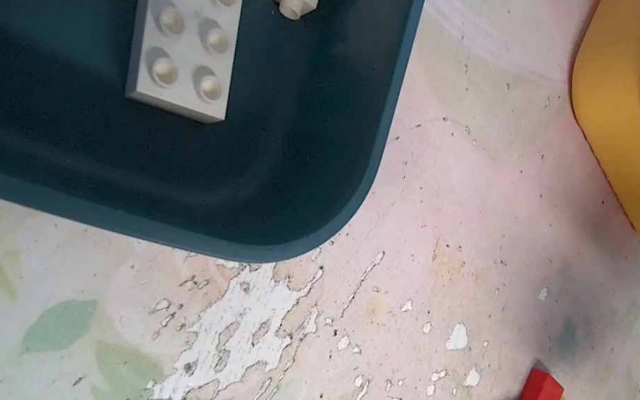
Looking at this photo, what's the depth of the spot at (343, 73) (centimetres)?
20.6 cm
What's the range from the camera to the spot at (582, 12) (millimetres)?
354 mm
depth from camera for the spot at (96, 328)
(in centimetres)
19.2 cm
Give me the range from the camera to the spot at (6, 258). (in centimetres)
17.8 cm
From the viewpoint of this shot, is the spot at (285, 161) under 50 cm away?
Yep
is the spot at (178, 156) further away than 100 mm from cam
Yep
